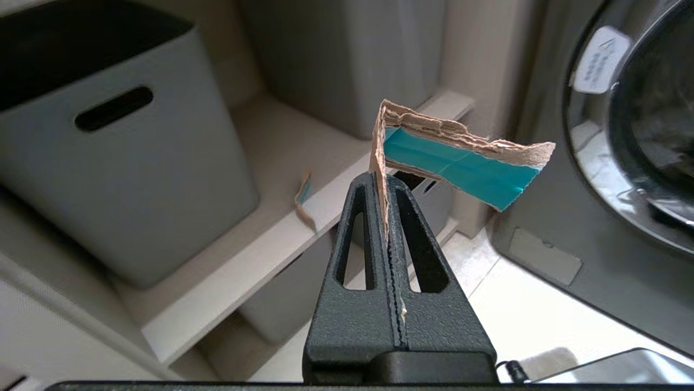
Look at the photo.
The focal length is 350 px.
The surface at (258, 46) is how far from the camera?
Options: 76.7 centimetres | 145.5 centimetres
Answer: 76.7 centimetres
Let me know the depth of the surface at (599, 267).
Options: 50.0 centimetres | 75.3 centimetres
Answer: 75.3 centimetres
Please verify whether the lens is less than 50 centimetres from the surface at (499, 279).
Options: Yes | No
Answer: No
Which has the larger distance to the camera, the surface at (537, 18) or the surface at (145, 289)?
Options: the surface at (145, 289) | the surface at (537, 18)
Answer: the surface at (537, 18)
What's the z-distance of the surface at (507, 295) from the camera?
Options: 8.7 centimetres | 90.3 centimetres | 41.4 centimetres | 19.0 centimetres
Answer: 90.3 centimetres
how far apart the surface at (376, 34) and the surface at (537, 18)
Options: 20.8 centimetres | 29.6 centimetres | 14.6 centimetres | 42.1 centimetres
Answer: 29.6 centimetres
